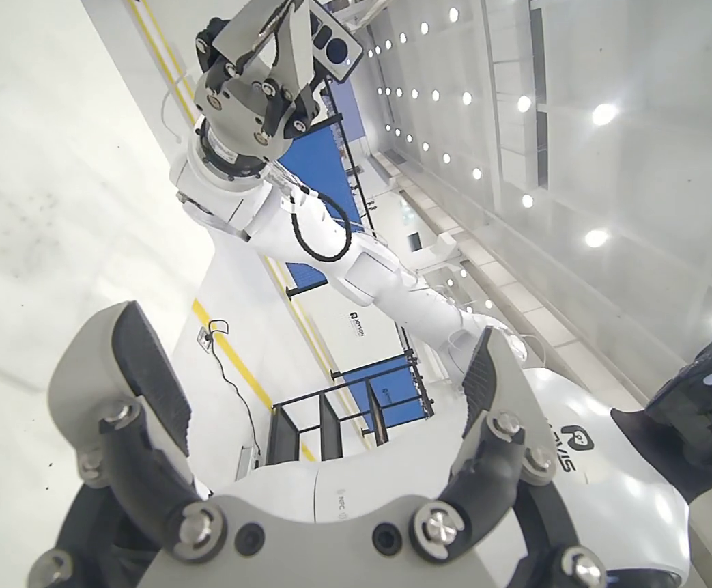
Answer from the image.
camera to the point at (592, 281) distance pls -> The depth is 4.43m.
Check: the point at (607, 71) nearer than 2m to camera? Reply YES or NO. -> NO
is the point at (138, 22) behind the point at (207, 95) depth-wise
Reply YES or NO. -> YES
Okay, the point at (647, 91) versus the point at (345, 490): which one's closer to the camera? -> It looks like the point at (345, 490) is nearer.
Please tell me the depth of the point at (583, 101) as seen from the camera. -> 3.84m, roughly.
